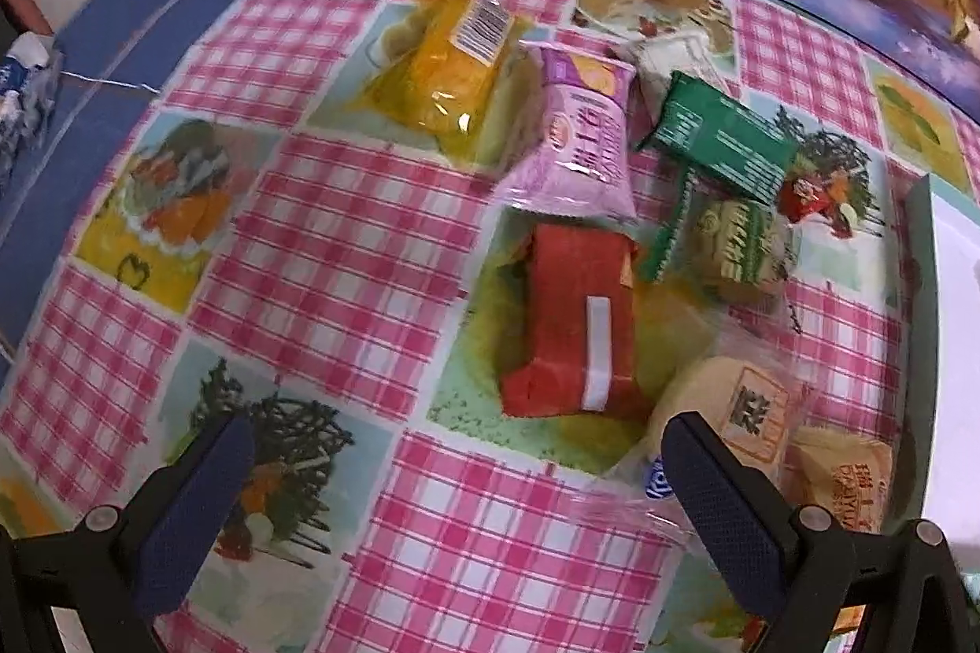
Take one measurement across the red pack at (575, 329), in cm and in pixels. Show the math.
Physical span ≈ 7.4 cm
Edges: (575, 413), (576, 227)
Span in pixels = √((576 - 575)² + (413 - 227)²) = 186 px
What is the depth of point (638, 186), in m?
0.226
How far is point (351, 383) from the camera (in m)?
0.200
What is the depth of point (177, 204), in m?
0.245
